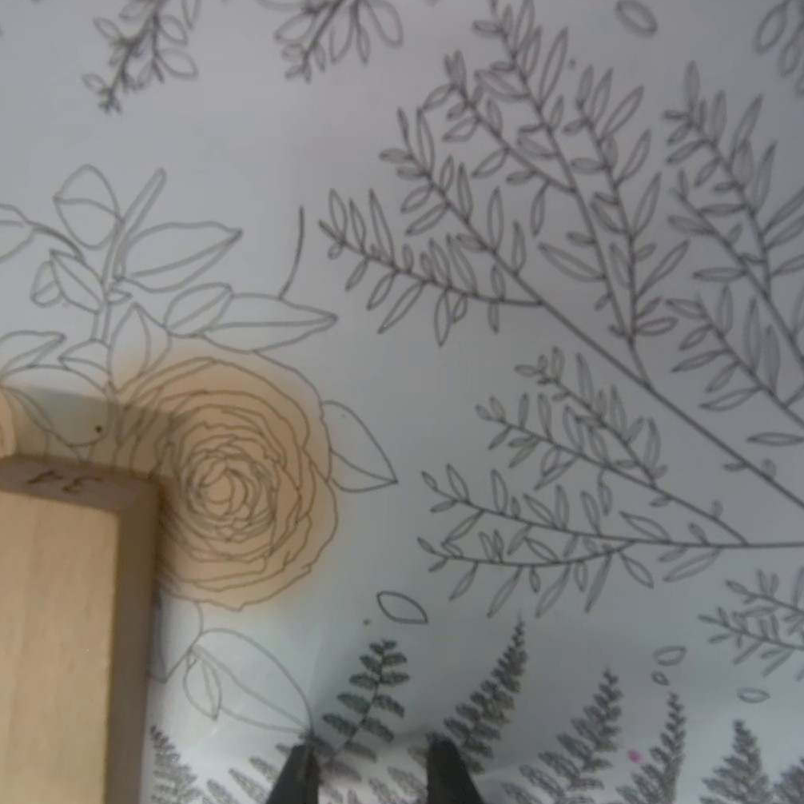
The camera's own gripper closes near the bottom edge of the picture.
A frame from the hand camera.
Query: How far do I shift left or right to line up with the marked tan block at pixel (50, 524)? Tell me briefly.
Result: Approximately 0.044 meters left.
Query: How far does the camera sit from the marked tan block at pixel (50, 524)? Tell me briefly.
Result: 0.073 meters, roughly.
